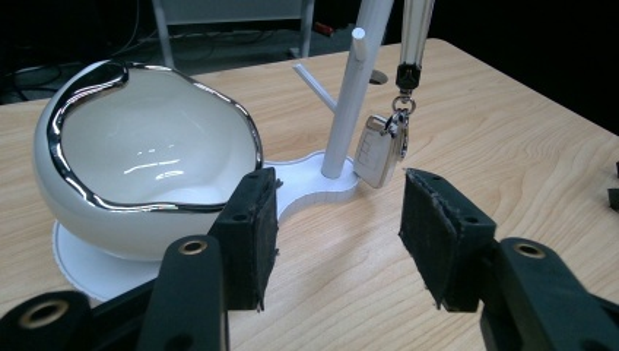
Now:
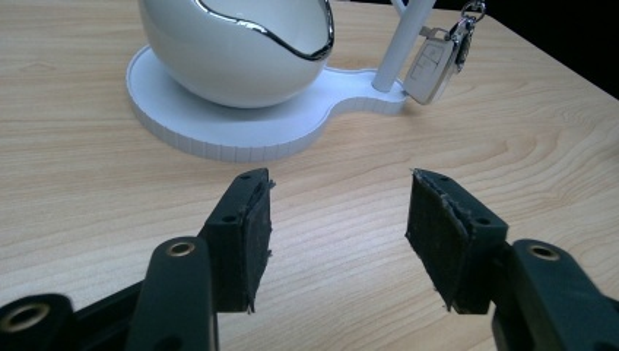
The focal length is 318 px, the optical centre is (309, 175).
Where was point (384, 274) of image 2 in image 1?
out of view
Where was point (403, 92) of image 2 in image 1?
[355, 174]
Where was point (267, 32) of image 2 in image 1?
[178, 207]
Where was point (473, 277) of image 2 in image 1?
on the gripper
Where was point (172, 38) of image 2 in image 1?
[78, 228]
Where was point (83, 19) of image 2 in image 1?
[12, 159]
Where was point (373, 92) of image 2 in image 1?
[322, 182]
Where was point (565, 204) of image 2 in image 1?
hidden
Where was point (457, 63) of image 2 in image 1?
[399, 151]
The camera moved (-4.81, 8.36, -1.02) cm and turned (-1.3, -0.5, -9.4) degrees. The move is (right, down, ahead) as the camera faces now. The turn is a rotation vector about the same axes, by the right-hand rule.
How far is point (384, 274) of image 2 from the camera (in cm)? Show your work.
Same point in image 1: out of view, so can't triangulate
Depth by eye: about 19.7 cm
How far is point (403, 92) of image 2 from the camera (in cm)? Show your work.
Same point in image 1: (355, 174)
Lens distortion: small
Without the rotation = (355, 174) rotated by (1.3, 0.5, 9.4) degrees = (358, 175)
Parallax in y = 175 - 92 = 83 px
Pixels from centre = 175 - 175 = 0 px
Depth = (focal length * move down - pixels from centre * move ahead) / parallax = (318 * 8.36 - 0 * (-1.02)) / 83 = (2658.48 - 0) / 83 = 2658.48 / 83 = 32.0 cm
